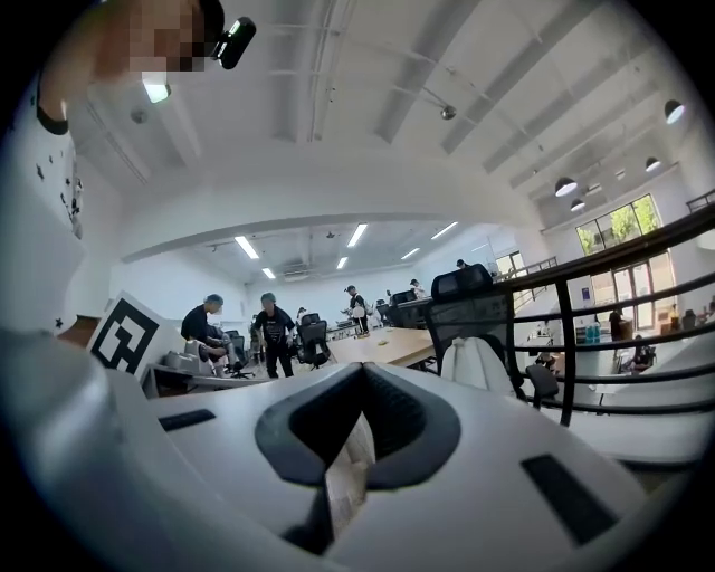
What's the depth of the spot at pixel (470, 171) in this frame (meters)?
2.94
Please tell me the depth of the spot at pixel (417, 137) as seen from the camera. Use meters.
2.31
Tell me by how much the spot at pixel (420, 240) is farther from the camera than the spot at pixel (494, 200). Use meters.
2.36
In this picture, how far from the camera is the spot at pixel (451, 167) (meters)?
2.74
